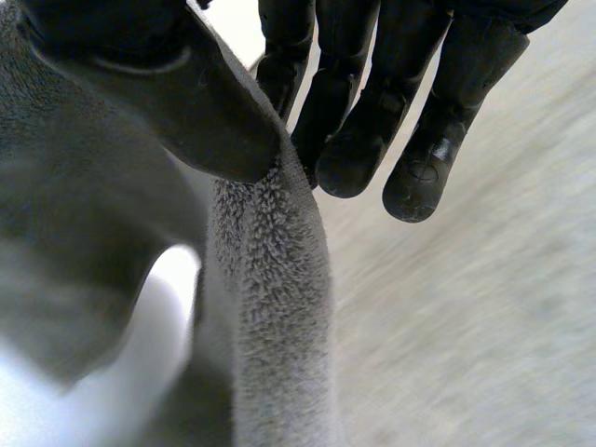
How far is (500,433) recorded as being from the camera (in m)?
0.513

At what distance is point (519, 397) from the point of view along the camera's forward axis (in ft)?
1.680

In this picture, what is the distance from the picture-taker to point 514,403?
51.3cm

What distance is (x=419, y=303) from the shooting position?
602 millimetres

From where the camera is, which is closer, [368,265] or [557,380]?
[557,380]

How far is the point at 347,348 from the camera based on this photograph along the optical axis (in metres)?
0.641

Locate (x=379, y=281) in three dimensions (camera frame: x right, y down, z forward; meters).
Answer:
(0.148, 0.107, 0.640)

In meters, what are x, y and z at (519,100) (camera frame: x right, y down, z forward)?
(0.369, -0.198, 0.598)

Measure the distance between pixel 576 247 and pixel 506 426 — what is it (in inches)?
10.78

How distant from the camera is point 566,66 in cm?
57.5

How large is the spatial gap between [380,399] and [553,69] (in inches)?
23.68

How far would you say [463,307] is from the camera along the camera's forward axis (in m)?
0.570

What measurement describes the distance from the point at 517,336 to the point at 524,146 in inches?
11.58

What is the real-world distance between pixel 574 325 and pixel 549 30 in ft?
1.540

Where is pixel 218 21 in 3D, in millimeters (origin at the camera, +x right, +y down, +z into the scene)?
(-159, -415, 761)

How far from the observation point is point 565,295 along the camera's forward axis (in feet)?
1.681

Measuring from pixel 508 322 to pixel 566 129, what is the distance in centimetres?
30.7

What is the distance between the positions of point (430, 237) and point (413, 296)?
10.3 cm

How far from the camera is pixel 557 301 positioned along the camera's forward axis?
51.5 cm
